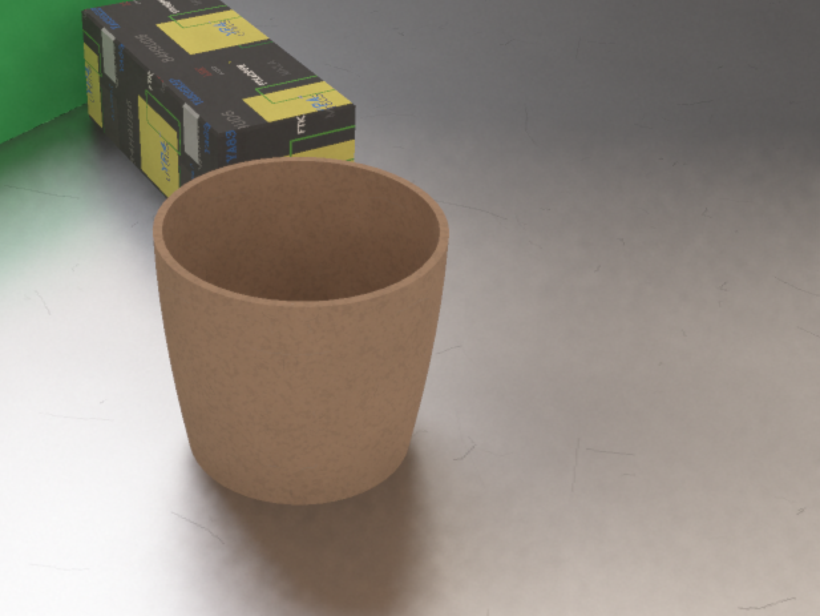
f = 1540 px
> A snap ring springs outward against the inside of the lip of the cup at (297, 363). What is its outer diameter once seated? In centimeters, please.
6 cm
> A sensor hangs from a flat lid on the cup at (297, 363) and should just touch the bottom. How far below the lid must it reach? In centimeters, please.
5 cm
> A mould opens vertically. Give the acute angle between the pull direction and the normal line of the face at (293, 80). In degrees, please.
0°
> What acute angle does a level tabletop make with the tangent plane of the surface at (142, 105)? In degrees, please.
90°
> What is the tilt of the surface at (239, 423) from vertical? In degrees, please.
7°
